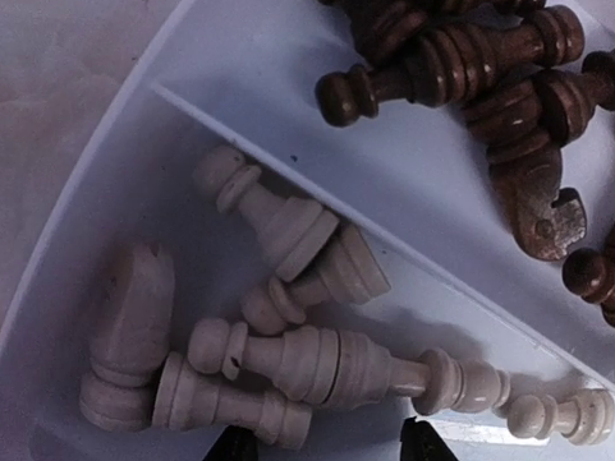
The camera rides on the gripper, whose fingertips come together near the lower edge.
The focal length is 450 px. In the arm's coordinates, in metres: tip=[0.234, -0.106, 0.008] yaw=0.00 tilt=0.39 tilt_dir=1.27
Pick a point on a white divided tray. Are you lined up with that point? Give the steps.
White divided tray: pixel (232, 68)
Going straight down, the gripper lands at: (326, 436)
Offset right in the image: about -0.017 m
Offset up in the image: about 0.082 m
Image right, in the arm's axes = (cos(yaw), sin(yaw)) = (cos(0.00), sin(0.00)) = (1.000, 0.000)
Image up, in the arm's axes = (-sin(yaw), cos(yaw)) = (0.000, 1.000)
Move = offset right * image right + offset up * image up = -0.017 * (1.000, 0.000) + 0.082 * (0.000, 1.000) = (-0.017, 0.082) m
New position = tip + move = (0.234, -0.106) + (-0.017, 0.082) = (0.217, -0.024) m
Distance to move = sqrt((-0.017)^2 + 0.082^2) = 0.084 m
Lined up (within 0.02 m)? 0.084 >= 0.02, so no
